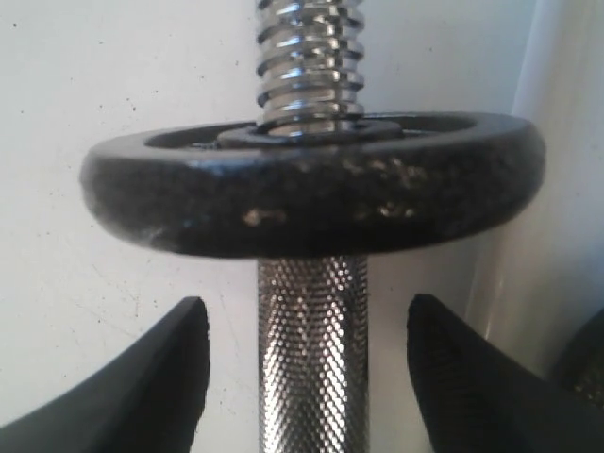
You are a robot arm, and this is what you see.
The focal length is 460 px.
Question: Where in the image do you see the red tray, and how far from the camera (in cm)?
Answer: Not visible

